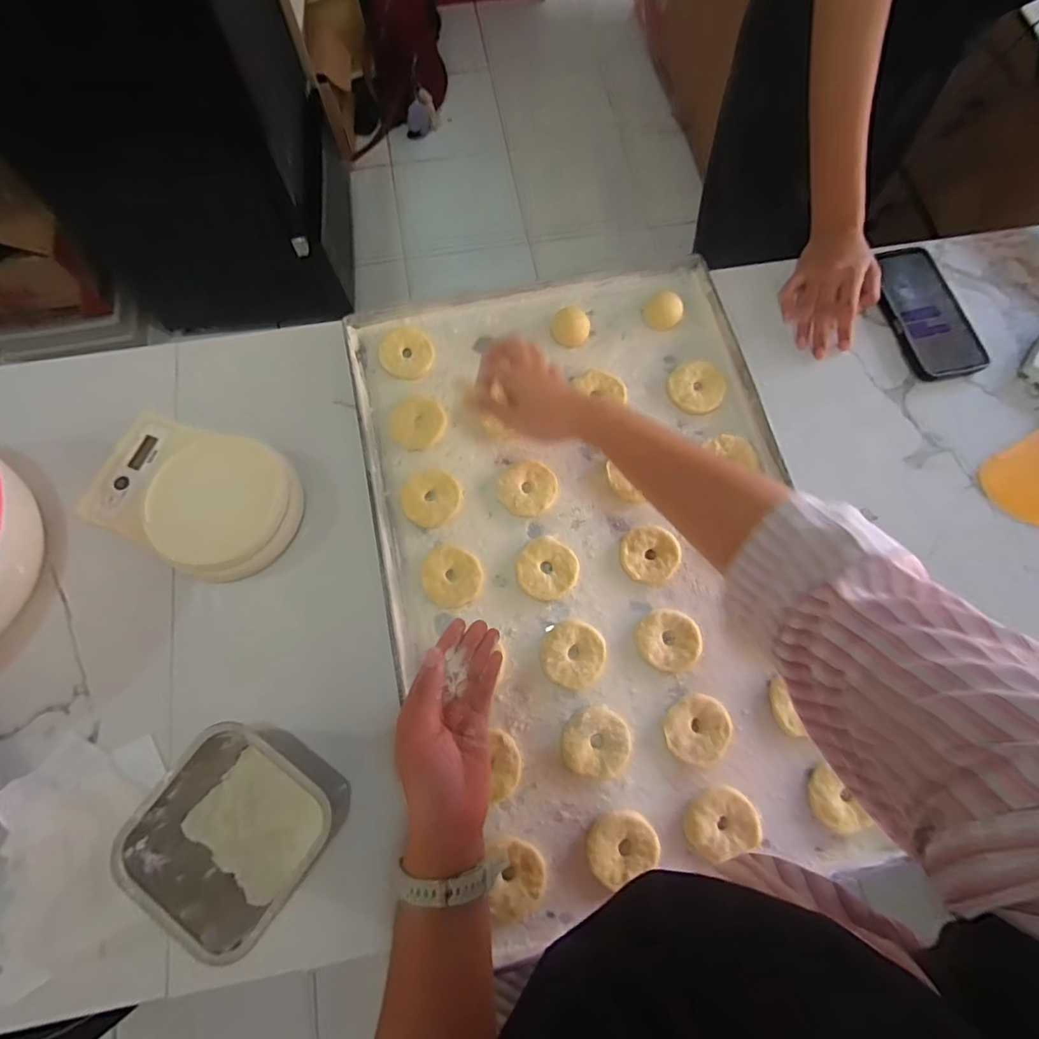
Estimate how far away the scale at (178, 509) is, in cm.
48.6
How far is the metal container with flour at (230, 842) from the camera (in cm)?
38.7
